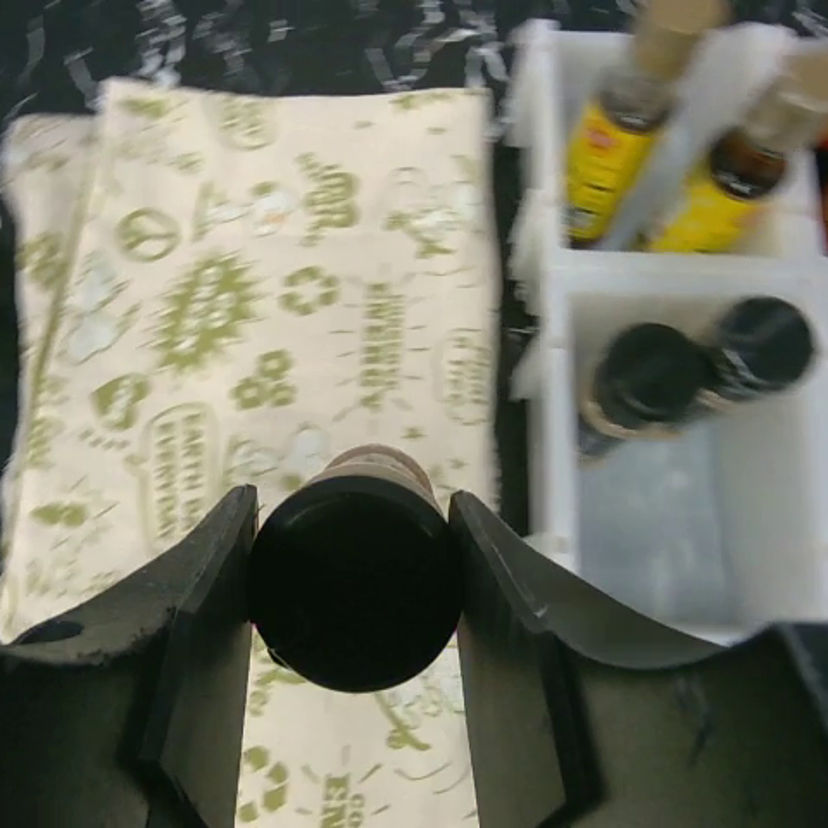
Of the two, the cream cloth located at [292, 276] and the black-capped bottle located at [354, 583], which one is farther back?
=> The cream cloth
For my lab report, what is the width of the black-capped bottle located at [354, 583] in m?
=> 0.040 m
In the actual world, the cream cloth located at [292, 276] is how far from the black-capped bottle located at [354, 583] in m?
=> 0.259 m
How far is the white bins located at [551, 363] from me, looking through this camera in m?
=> 0.297 m
